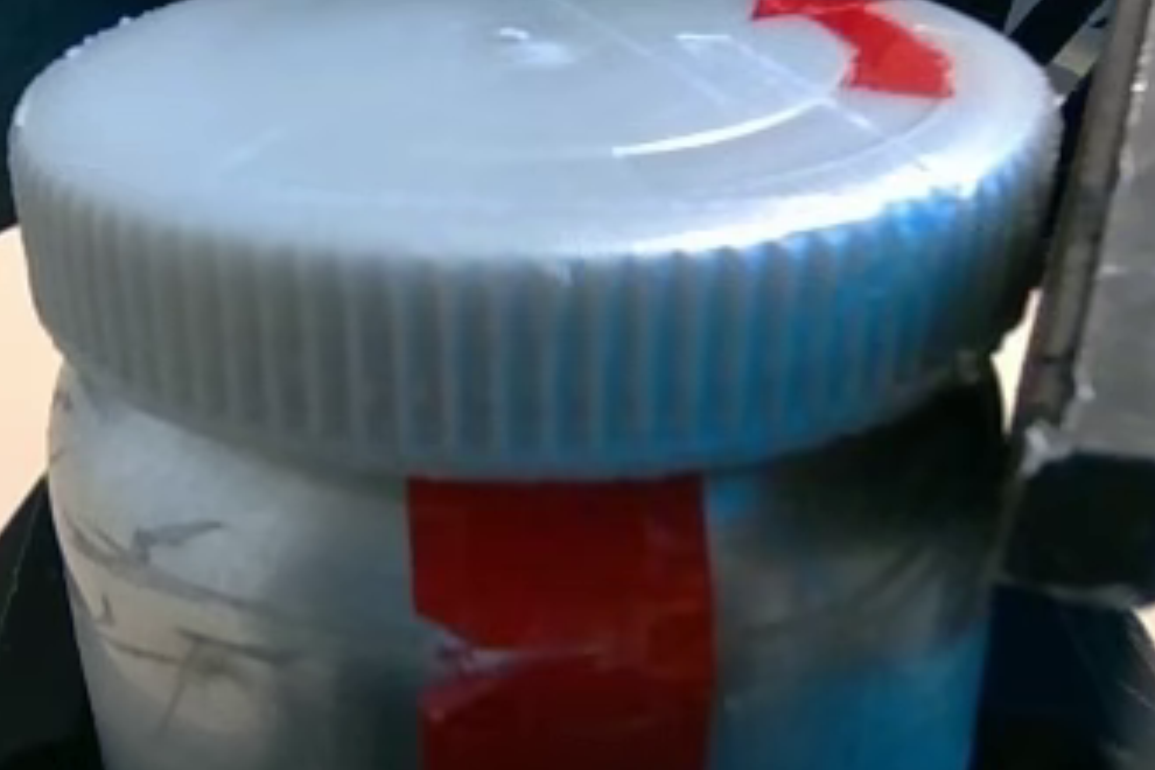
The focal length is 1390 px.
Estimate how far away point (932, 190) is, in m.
0.074
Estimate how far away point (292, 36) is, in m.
0.099
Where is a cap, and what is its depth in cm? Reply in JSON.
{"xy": [593, 211], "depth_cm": 7.2}
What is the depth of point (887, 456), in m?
0.078
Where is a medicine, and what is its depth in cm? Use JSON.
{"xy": [523, 316], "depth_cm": 7.0}
